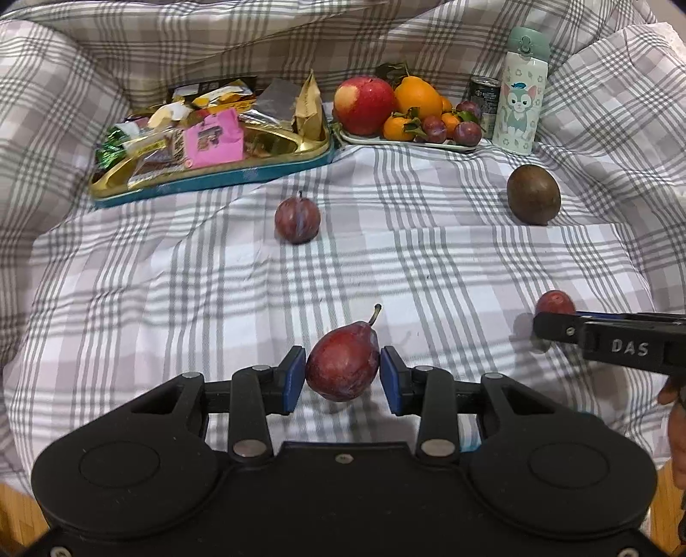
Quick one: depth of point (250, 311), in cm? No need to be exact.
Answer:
roughly 23 centimeters
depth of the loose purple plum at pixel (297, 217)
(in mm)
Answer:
roughly 258 millimeters
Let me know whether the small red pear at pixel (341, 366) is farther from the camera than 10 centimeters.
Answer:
yes
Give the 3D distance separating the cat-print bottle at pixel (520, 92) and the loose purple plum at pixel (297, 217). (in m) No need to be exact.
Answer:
roughly 0.35 meters
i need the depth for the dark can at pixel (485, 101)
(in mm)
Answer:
roughly 392 millimeters
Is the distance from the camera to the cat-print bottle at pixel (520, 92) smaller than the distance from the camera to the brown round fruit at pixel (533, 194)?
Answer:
no
